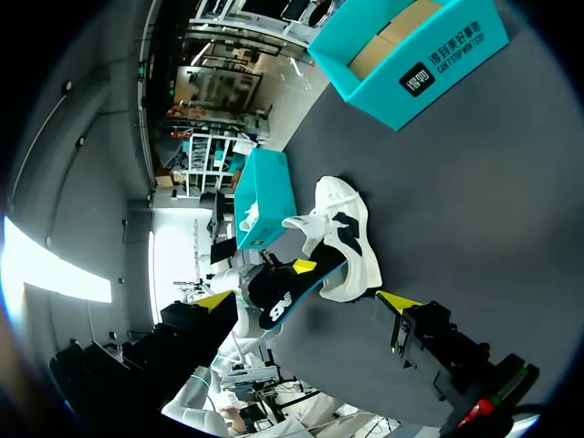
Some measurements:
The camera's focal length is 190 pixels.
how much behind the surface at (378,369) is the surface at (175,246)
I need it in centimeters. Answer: 368.7 centimeters
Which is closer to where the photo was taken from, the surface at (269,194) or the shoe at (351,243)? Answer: the shoe at (351,243)
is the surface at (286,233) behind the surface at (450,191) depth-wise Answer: yes
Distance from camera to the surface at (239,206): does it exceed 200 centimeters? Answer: no
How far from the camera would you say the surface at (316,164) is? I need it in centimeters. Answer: 56.2 centimeters
